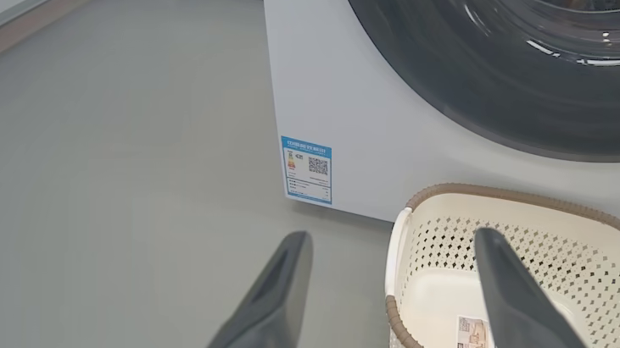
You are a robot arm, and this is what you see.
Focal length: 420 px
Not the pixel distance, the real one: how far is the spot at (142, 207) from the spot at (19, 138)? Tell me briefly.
251 millimetres or so.

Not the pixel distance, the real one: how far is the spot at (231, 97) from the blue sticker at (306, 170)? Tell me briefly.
271 millimetres or so.

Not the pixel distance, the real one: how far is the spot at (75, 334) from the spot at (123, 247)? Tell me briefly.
109 millimetres or so.

